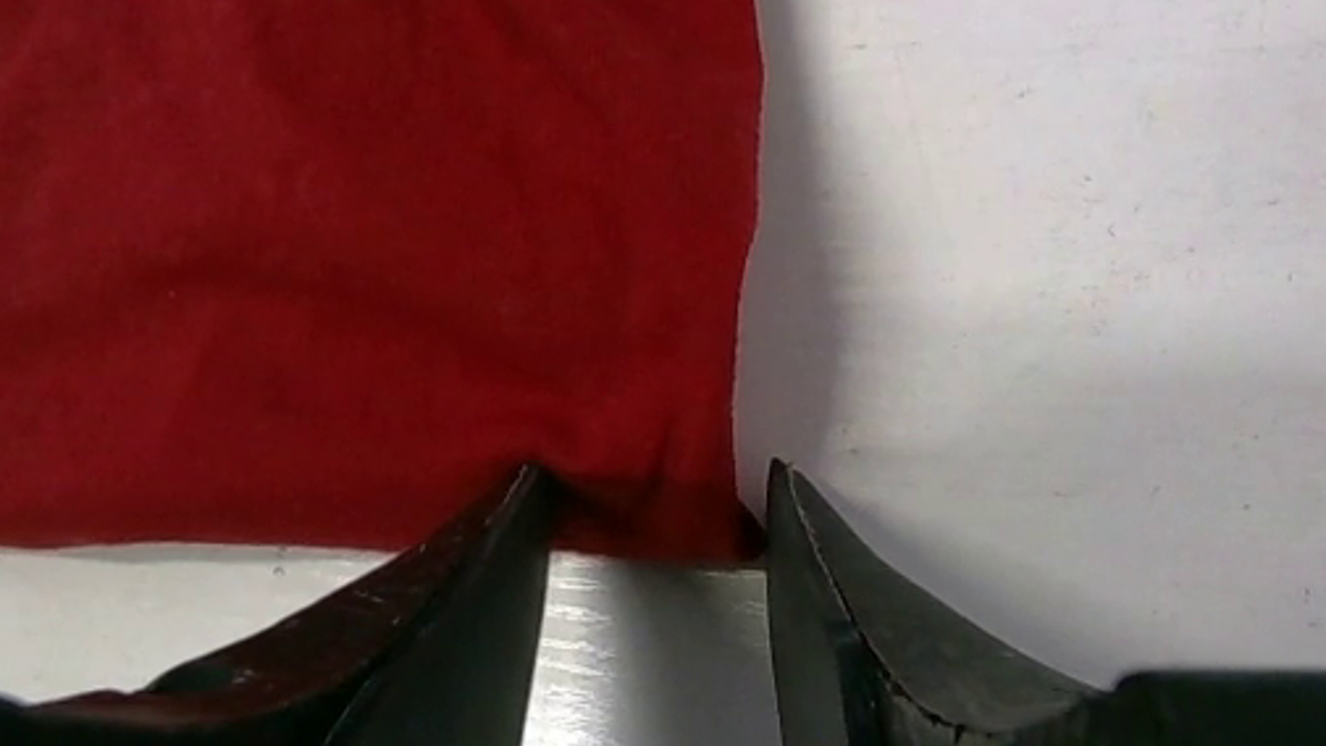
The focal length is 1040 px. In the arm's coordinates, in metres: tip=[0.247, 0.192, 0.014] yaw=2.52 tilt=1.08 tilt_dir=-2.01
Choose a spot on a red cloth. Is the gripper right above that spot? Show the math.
Red cloth: at (303, 140)
Where the gripper would land: (654, 498)
Gap right in the picture ≈ -0.057 m
Gap up in the picture ≈ 0.057 m
Picture right, in the arm's axes = (cos(yaw), sin(yaw)) = (cos(2.52), sin(2.52)) = (-0.813, 0.582)
Picture up, in the arm's axes = (-sin(yaw), cos(yaw)) = (-0.582, -0.813)
Move = gap right × picture right + gap up × picture up = -0.057 × (-0.813, 0.582) + 0.057 × (-0.582, -0.813) = (0.013, -0.080) m
New position = tip + move = (0.247, 0.192) + (0.013, -0.080) = (0.260, 0.112) m
Length of the move = √(0.013² + (-0.080)²) = 0.081 m
Lined up (within 0.02 m)? 0.081 ≥ 0.02, so no
